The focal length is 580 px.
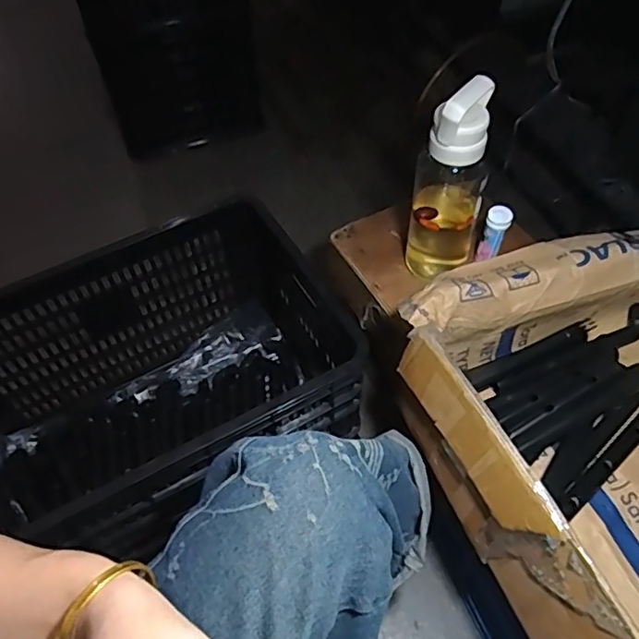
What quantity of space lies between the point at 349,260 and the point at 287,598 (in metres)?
0.547

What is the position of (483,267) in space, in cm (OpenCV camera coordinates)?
(20.2, -6.4, 71.3)

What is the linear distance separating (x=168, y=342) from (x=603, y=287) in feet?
2.373

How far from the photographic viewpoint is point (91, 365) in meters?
0.973

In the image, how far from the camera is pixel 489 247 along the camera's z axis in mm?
797

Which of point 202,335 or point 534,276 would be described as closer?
point 534,276

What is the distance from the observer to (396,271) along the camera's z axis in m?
0.858

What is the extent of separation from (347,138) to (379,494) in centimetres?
111.5

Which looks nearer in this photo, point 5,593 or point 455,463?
point 5,593

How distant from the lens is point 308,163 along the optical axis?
1413 mm

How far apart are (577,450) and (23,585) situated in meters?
0.584

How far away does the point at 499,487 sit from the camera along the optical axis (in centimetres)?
57.3

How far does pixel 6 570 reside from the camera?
0.328 meters

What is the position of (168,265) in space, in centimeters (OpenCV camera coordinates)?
(-23.5, -8.4, 90.1)

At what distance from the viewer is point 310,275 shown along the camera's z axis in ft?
3.231

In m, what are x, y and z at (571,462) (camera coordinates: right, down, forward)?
(0.291, 0.165, 0.670)

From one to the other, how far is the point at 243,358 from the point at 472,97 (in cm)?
60.2

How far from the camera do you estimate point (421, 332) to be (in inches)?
25.20

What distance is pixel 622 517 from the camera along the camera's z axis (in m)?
0.654

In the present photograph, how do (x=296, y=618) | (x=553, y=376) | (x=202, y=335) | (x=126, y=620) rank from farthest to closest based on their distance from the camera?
(x=202, y=335) → (x=553, y=376) → (x=296, y=618) → (x=126, y=620)

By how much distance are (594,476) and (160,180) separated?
1214mm

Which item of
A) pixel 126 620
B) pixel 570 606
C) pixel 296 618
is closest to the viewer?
pixel 126 620

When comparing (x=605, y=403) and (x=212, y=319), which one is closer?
(x=605, y=403)
